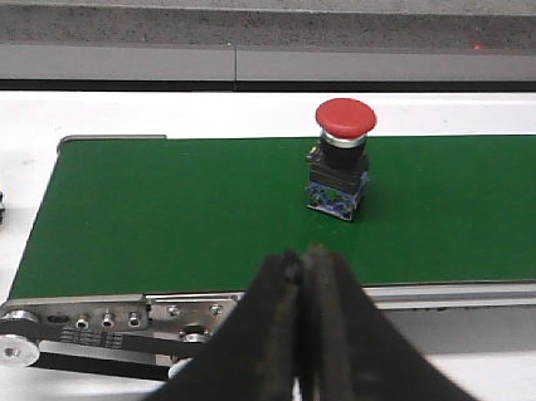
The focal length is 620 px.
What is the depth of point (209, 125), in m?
0.60
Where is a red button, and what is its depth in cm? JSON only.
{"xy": [345, 118], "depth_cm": 38.0}
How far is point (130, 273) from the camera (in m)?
0.36
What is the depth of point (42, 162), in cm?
54.5
